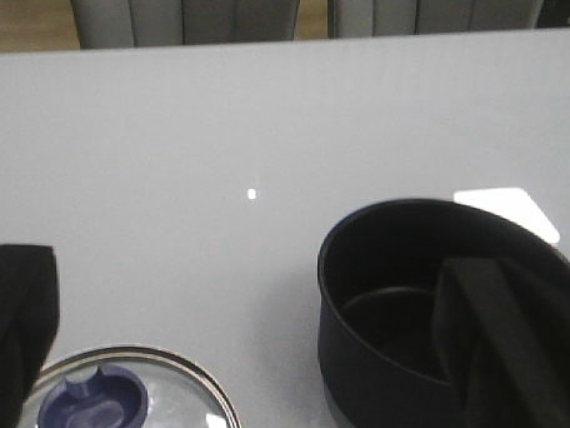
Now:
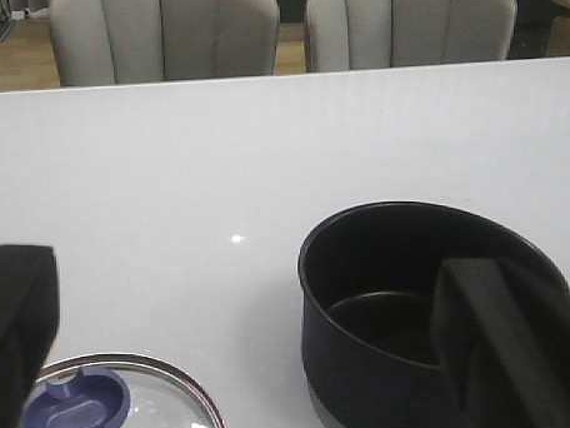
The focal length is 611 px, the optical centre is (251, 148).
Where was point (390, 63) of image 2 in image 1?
[415, 24]
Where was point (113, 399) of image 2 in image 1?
[131, 401]
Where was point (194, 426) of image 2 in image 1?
[211, 424]
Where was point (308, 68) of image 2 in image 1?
[329, 28]
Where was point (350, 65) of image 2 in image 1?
[374, 27]
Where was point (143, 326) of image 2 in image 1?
[160, 315]
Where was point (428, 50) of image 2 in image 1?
[456, 10]
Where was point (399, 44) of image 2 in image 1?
[426, 3]
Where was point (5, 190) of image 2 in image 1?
[23, 164]
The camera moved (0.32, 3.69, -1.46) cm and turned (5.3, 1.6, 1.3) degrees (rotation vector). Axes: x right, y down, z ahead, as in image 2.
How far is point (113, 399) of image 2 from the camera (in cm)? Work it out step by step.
In image 1: (131, 401)
Lens distortion: small
Without the rotation = (131, 401) rotated by (-5.3, -1.6, -1.3) degrees = (114, 475)
Disparity in y = 475 − 399 = 76 px
Pixels from centre = 475 − 148 = 327 px
Depth = (focal length × move down − pixels from centre × move ahead) ÷ disparity = (611 × 3.69 − 327 × (-1.46)) ÷ 76 = (2254.59 − (-477.42)) ÷ 76 = 2732.01 ÷ 76 = 35.9 cm
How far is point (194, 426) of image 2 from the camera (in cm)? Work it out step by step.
In image 1: (211, 424)
Lens distortion: small
Without the rotation = (211, 424) rotated by (-5.3, -1.6, -1.3) degrees = (199, 497)
Disparity in y = 497 − 426 = 71 px
Pixels from centre = 497 − 148 = 349 px
Depth = (focal length × move down − pixels from centre × move ahead) ÷ disparity = (611 × 3.69 − 349 × (-1.46)) ÷ 71 = (2254.59 − (-509.54)) ÷ 71 = 2764.13 ÷ 71 = 38.9 cm
